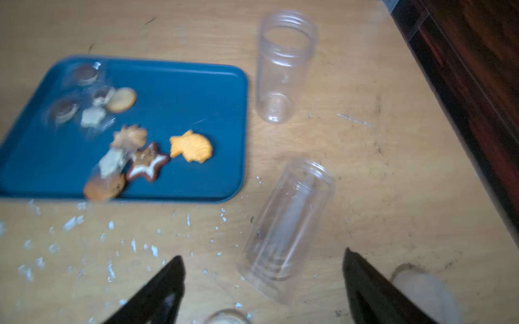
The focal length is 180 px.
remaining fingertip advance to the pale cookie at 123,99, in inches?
roughly 9 inches
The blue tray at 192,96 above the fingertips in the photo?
yes
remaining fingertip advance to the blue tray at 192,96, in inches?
roughly 10 inches
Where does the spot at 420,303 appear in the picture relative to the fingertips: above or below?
below
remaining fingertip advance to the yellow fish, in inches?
roughly 6 inches
